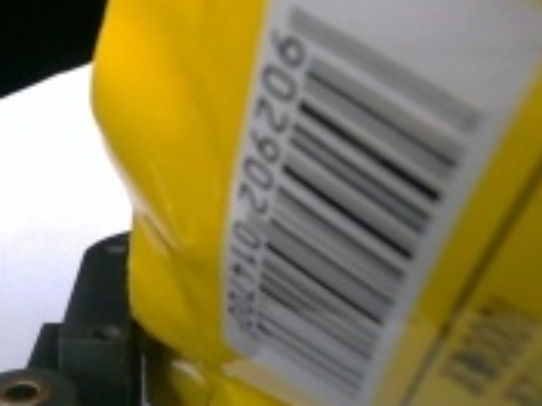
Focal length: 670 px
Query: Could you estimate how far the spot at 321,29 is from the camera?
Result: roughly 0.049 m
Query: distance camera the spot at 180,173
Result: roughly 0.063 m
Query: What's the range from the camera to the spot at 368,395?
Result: roughly 0.065 m
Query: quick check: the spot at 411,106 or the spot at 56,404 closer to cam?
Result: the spot at 411,106
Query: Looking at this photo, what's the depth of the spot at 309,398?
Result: roughly 0.070 m
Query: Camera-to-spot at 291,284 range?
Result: roughly 0.062 m
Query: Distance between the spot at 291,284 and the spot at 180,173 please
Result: roughly 0.015 m
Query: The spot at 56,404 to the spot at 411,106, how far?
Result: roughly 0.047 m
